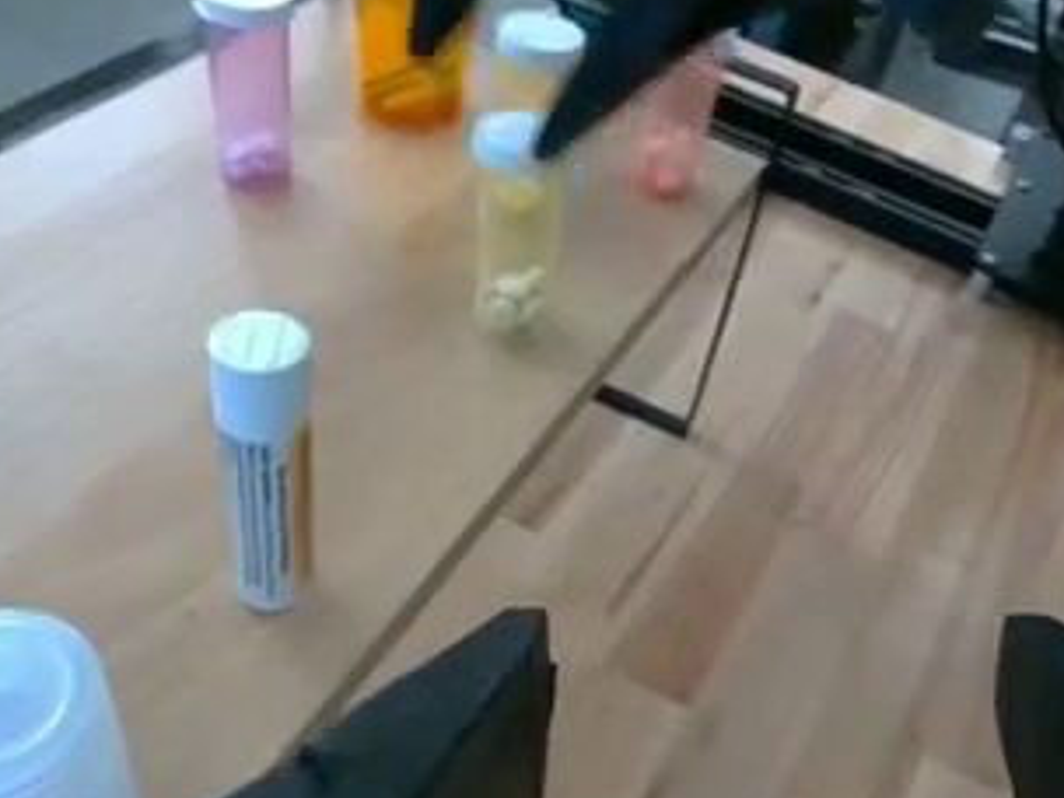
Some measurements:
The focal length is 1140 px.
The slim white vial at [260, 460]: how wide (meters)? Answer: Approximately 0.016 m.
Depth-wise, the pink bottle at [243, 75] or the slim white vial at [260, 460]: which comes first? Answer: The slim white vial.
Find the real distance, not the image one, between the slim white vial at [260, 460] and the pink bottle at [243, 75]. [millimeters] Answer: Approximately 176 mm.
